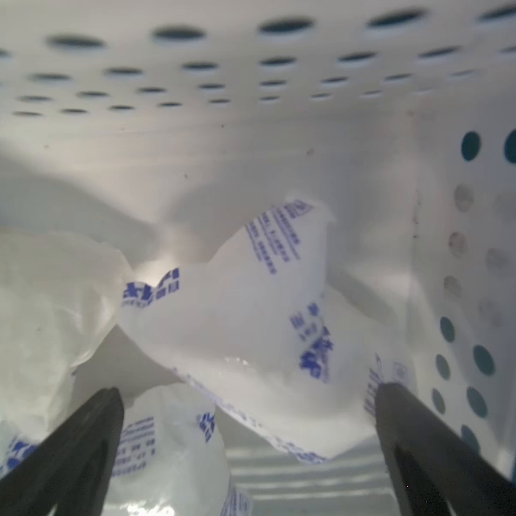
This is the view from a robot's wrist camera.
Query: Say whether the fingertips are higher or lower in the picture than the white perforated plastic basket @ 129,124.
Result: lower
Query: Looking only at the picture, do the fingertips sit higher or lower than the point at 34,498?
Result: higher
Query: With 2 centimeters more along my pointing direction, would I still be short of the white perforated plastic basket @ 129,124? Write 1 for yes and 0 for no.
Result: 1
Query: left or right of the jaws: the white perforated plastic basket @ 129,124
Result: left
